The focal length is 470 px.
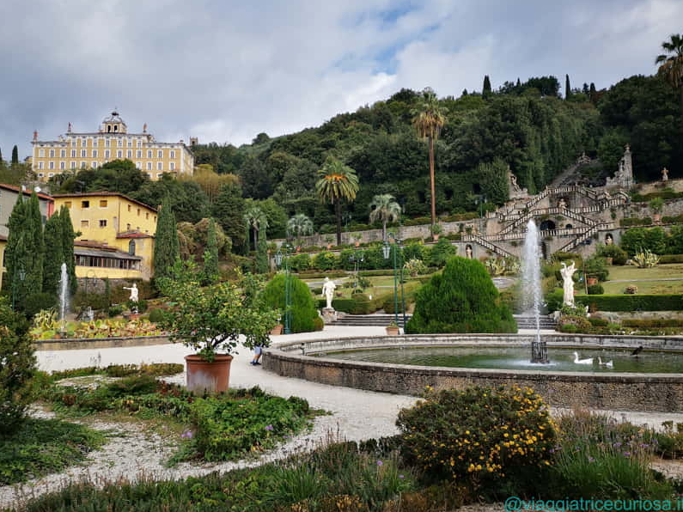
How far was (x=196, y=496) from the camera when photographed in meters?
3.59

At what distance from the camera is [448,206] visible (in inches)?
2469

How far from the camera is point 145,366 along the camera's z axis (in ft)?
37.0

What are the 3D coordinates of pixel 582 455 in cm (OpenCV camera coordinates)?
(198, 164, 384)

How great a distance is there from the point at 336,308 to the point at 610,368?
69.4 feet

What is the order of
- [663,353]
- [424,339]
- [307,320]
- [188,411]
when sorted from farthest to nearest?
[307,320]
[424,339]
[663,353]
[188,411]

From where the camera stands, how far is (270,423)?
19.3ft

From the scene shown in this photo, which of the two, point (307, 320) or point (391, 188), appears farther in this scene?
point (391, 188)

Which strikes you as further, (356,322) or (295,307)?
(356,322)

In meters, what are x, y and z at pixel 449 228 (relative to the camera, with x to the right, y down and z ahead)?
(12.74, -3.29, 55.02)

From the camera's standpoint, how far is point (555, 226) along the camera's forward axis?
1918 inches

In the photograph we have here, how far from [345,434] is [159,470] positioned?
7.10ft

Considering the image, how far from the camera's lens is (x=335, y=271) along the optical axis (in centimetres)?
4822

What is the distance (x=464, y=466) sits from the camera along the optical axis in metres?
3.76

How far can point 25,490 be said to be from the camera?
423cm

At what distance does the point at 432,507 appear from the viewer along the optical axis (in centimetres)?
345

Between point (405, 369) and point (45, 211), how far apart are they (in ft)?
152

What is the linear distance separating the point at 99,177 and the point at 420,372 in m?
66.6

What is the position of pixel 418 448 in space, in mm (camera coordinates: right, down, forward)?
(666, 1653, 4027)

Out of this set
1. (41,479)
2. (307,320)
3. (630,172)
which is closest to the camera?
(41,479)

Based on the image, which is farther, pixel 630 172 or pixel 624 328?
pixel 630 172

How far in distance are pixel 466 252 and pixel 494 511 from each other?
142 ft

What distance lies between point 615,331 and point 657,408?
12069mm
